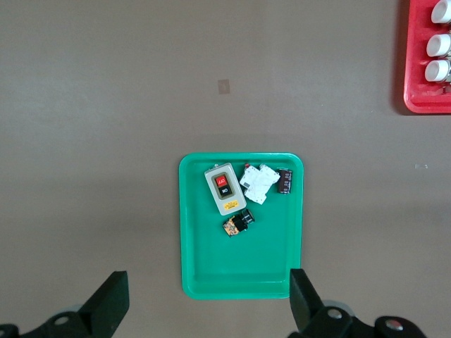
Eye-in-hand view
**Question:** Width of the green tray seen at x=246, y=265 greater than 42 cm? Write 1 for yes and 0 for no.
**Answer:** 0

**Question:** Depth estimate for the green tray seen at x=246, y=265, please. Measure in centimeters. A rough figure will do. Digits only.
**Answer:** 63

